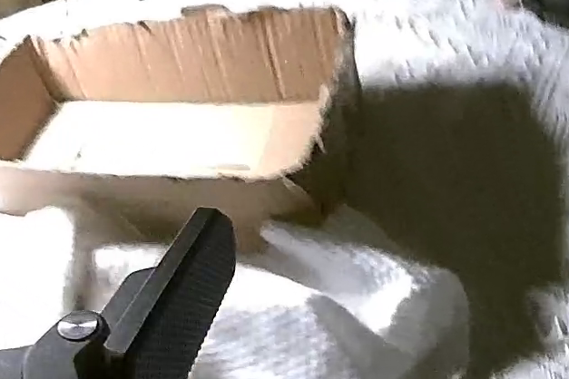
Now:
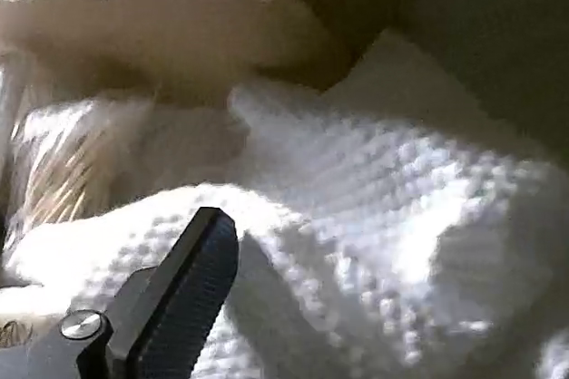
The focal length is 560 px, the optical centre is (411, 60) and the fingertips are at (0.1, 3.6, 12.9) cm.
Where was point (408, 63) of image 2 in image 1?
[357, 221]
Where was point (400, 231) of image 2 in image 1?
[367, 303]
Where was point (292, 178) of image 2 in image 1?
[314, 274]
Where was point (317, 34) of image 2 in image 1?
[306, 203]
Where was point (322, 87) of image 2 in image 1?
[312, 227]
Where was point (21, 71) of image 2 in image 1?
[81, 217]
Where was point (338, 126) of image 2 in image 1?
[333, 249]
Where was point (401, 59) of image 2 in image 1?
[353, 219]
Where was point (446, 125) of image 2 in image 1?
[385, 252]
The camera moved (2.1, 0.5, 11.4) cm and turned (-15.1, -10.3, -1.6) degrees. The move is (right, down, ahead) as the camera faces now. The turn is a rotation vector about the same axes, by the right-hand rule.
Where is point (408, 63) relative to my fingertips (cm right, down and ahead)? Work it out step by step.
Match in image 1: (357, 221)
Lens distortion: small
Corrected for the turn = (357, 221) rotated by (15.1, 10.3, 1.6) degrees = (456, 69)
Disparity in x = 456 - 408 = 48 px
Pixels from centre = 456 - 411 = 45 px
Depth = (focal length × move right - pixels from centre × move ahead) / disparity = (560 × 2.1 - 45 × 11.4) / 48 = (1176 - 513) / 48 = 663 / 48 = 13.8 cm
Right of the camera = (x - centre x) × depth / focal length = (408 - 411) × 13.8 / 560 = -0.1 cm
Down from the camera = (y - centre y) × depth / focal length = (63 - 60) × 13.8 / 560 = 0.1 cm
From the fingertips = (right, down, depth) - fingertips = (-0.1, 0.1, 13.8) - (0.1, 3.6, 12.9) = (-0.2, -3.5, 0.9) cm
Is that point where the fingertips would close? no
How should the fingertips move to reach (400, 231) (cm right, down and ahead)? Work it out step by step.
Match in image 1: (367, 303)
Lens distortion: too large to triangulate
Depth by eye ≈ 10.6 cm
Right of the camera = (x - centre x) × depth / focal length = (400 - 411) × 10.6 / 560 = -0.2 cm
Down from the camera = (y - centre y) × depth / focal length = (231 - 60) × 10.6 / 560 = 3.2 cm
From the fingertips = (right, down, depth) - fingertips = (-0.2, 3.2, 10.6) - (0.1, 3.6, 12.9) = (-0.3, -0.4, -2.3) cm
Is that point where the fingertips would close? yes
